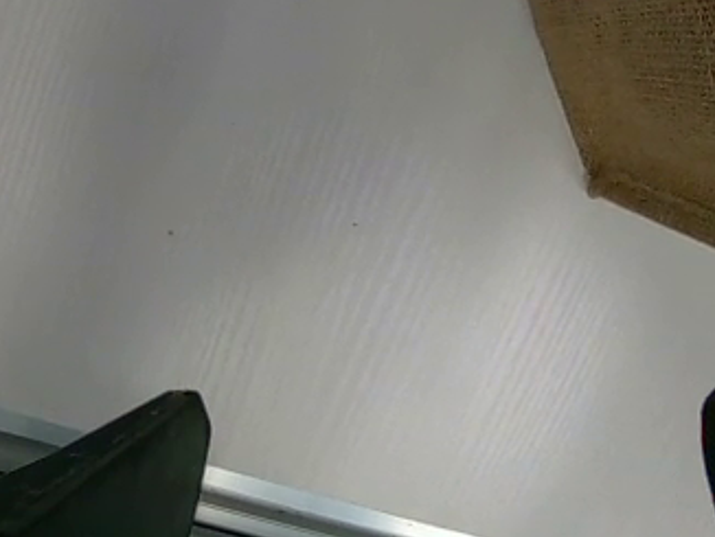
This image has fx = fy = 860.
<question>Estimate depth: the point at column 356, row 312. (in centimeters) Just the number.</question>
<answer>35.3</answer>
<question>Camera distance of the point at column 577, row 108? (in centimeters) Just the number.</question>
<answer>32.5</answer>
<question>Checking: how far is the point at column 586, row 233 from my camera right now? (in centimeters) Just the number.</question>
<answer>35.3</answer>
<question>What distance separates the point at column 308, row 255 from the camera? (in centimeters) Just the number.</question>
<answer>34.4</answer>
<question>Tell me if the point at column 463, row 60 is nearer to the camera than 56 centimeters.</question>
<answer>Yep.</answer>
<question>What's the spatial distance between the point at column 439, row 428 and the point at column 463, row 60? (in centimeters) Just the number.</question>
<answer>15.5</answer>
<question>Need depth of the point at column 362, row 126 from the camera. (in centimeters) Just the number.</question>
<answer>33.4</answer>
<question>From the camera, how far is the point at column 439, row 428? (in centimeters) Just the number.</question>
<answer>36.9</answer>
